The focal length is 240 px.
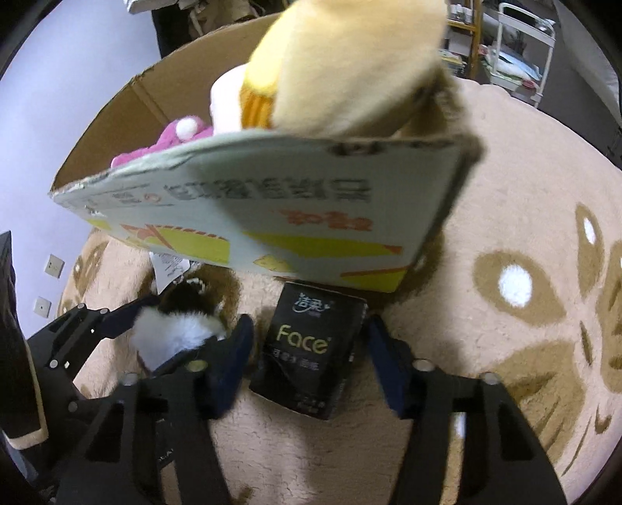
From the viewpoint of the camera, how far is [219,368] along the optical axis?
7.2cm

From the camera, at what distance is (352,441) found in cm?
10.1

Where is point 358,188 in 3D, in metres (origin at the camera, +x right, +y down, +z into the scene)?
(0.010, -0.014, 0.047)

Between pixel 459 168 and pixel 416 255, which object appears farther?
pixel 416 255

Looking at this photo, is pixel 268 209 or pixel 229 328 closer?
pixel 268 209

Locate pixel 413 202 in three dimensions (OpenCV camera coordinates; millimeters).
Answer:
(22, -12, 48)

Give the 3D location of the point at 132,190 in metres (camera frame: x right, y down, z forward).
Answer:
(-0.060, -0.023, 0.063)

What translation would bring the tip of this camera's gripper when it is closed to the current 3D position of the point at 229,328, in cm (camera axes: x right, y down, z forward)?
(-5.3, 1.0, 1.6)

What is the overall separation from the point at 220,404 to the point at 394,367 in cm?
5.9

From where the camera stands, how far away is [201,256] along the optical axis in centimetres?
13.8

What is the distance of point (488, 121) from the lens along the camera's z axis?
0.551ft

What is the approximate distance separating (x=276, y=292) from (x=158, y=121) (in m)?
0.225

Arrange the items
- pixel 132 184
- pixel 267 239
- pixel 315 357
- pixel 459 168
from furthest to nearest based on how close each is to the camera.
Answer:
1. pixel 315 357
2. pixel 267 239
3. pixel 132 184
4. pixel 459 168

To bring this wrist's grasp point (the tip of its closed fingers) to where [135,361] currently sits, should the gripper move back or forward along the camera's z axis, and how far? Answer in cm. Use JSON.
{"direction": "forward", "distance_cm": 2.1}

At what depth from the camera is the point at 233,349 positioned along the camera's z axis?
0.086m

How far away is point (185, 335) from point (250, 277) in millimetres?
59

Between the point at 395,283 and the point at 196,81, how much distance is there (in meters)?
0.223

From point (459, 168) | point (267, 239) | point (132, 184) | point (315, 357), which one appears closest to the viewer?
point (459, 168)

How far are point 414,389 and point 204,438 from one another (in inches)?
2.49

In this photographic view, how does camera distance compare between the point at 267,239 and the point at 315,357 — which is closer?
the point at 267,239

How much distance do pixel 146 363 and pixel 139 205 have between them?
0.095m

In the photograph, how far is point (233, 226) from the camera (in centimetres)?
8.0

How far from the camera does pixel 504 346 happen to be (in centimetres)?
9.8

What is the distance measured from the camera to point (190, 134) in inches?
5.57

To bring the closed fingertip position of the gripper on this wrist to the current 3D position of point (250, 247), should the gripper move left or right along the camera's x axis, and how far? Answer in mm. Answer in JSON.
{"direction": "left", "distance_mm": 26}

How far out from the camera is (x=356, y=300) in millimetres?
114

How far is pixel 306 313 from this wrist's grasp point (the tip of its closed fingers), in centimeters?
1.6
